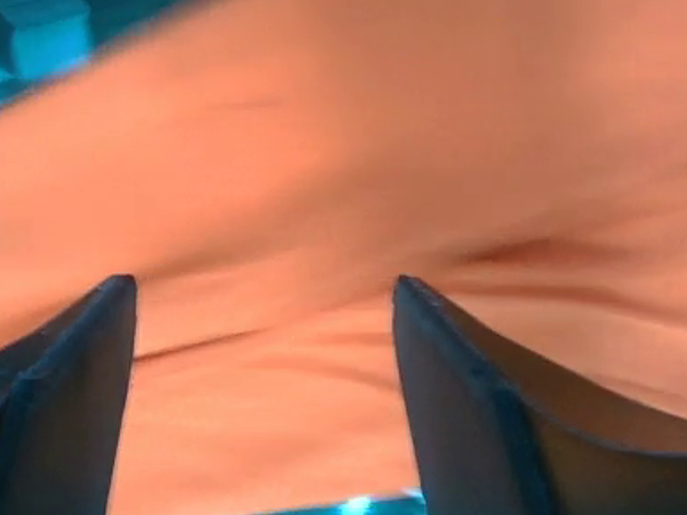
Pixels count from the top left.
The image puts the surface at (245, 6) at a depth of 200 mm.
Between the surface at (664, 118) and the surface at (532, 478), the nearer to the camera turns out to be the surface at (532, 478).
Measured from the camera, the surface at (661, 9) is 188 mm away.
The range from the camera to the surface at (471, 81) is 204 mm.
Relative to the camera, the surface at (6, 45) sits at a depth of 215 mm.
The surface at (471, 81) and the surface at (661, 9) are 51 mm apart.
